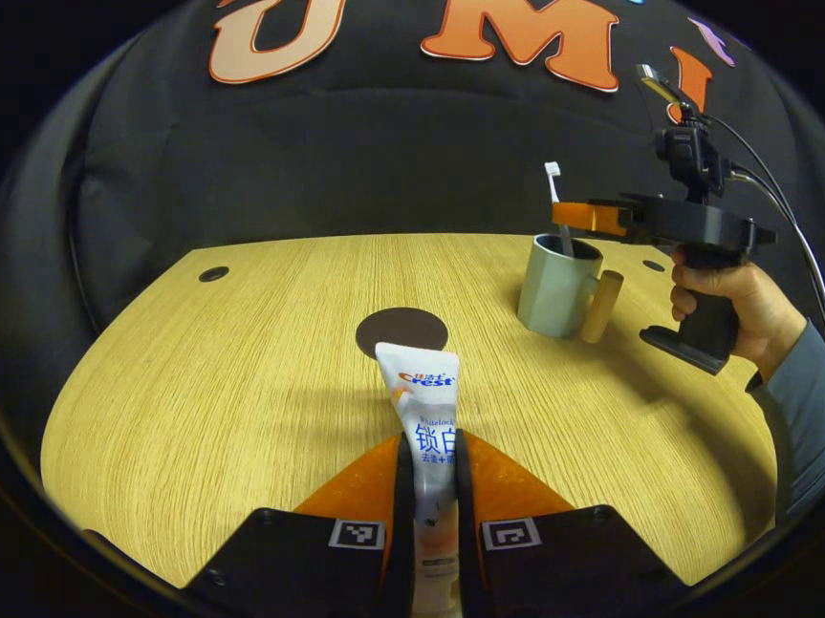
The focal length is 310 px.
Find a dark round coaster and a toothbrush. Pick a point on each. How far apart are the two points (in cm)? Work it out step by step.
Dark round coaster: pixel (400, 326), depth ≈ 34.9 cm
Toothbrush: pixel (566, 240), depth ≈ 28.7 cm
Gap in the image plane ≈ 20.4 cm
Depth gap = 34.9 − 28.7 = 6.2 cm
Straight-line distance = √(gap in the image plane² + depth gap²) = √(20.4² + 6.2²) = 21.3 cm
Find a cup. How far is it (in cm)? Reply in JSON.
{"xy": [557, 309], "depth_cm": 31.6}
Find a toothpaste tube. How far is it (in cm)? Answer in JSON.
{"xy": [417, 369], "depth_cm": 14.9}
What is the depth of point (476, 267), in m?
0.492
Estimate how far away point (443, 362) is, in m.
0.152
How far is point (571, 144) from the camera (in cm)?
48.2
